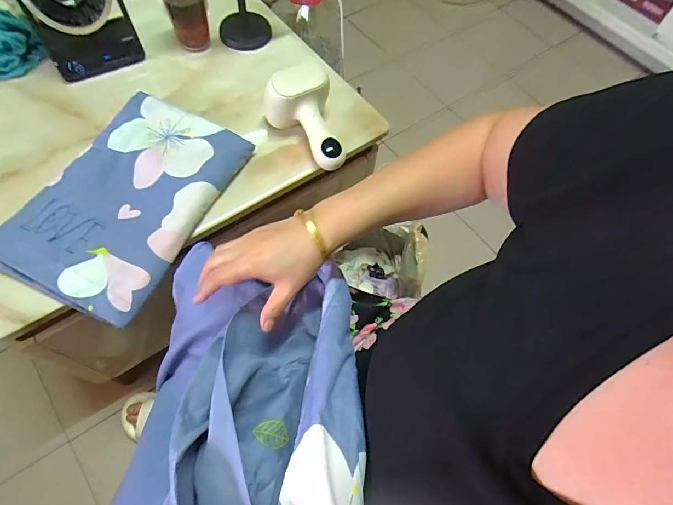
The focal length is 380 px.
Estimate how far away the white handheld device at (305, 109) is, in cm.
66.1
